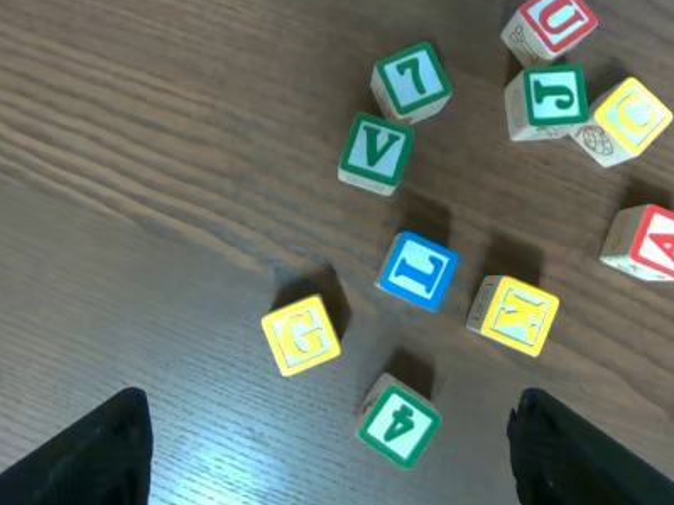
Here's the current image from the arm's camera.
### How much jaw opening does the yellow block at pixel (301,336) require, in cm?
around 3.0 cm

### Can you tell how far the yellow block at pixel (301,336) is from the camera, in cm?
around 25.9 cm

